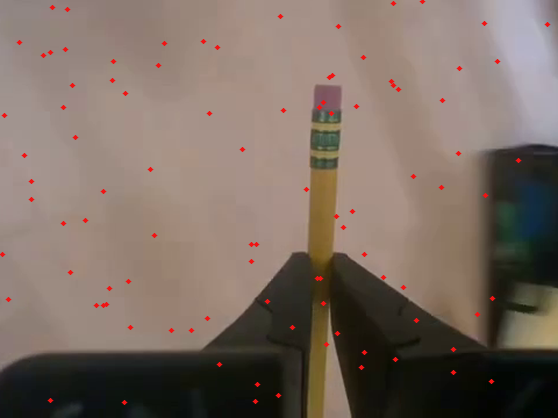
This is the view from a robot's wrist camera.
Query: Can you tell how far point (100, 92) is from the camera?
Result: 0.201 meters
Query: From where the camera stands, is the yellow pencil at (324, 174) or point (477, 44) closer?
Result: the yellow pencil at (324, 174)
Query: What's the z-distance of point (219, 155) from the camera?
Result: 0.221 meters
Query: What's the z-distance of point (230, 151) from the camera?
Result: 0.223 meters
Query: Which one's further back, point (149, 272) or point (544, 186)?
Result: point (544, 186)
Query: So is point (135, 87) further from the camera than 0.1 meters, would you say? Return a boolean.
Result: true
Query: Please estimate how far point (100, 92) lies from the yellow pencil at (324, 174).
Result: 0.165 meters
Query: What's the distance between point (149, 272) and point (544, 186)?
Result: 0.285 meters
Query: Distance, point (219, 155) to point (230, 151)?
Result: 0.007 meters
